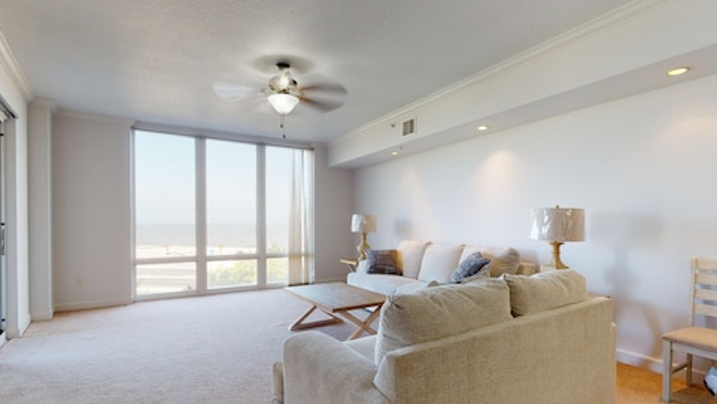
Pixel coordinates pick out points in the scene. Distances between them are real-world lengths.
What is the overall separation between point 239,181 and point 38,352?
11.6ft

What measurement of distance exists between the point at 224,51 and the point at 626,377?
4122 millimetres

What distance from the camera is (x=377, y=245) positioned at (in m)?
6.47

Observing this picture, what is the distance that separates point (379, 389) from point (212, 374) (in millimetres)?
2165

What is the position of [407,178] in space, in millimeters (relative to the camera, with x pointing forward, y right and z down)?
(5806, 763, -346)

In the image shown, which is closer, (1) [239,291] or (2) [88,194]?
(2) [88,194]

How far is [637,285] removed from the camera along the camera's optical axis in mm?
3053

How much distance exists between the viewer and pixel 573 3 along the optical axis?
2.53m

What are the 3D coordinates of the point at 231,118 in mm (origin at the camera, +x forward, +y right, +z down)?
(5208, -1740, -1124)

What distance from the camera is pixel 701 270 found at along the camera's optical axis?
264 centimetres

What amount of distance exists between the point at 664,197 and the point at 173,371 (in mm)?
4130

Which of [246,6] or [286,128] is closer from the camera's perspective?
[246,6]

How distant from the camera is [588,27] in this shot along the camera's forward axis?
278 cm

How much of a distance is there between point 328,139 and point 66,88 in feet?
11.8

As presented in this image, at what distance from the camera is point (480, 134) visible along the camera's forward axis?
450 cm

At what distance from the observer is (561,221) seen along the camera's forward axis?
3103 mm

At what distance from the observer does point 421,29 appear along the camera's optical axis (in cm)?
284

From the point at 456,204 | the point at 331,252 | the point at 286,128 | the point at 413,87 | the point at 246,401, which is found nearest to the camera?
the point at 246,401

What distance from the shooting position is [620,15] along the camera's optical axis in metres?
2.62

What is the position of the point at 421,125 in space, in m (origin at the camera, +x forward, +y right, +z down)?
(4.56, 0.76, -0.90)

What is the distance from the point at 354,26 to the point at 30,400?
3.41 m

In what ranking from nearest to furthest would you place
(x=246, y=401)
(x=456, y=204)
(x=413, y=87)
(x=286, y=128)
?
(x=246, y=401)
(x=413, y=87)
(x=456, y=204)
(x=286, y=128)

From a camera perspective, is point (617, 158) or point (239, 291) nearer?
point (617, 158)
